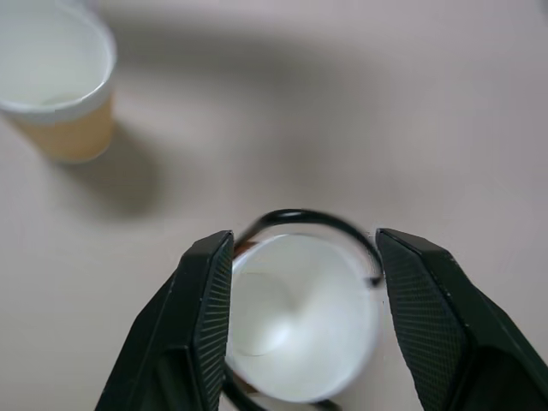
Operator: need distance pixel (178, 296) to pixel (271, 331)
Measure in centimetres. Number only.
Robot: 18.8
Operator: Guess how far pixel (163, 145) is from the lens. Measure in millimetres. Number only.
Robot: 275
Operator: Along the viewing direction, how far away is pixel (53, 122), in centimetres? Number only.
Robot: 18.7
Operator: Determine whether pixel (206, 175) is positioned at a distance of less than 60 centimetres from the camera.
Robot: Yep.
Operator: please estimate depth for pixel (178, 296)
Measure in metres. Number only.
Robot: 0.068
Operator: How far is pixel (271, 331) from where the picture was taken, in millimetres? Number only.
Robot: 240
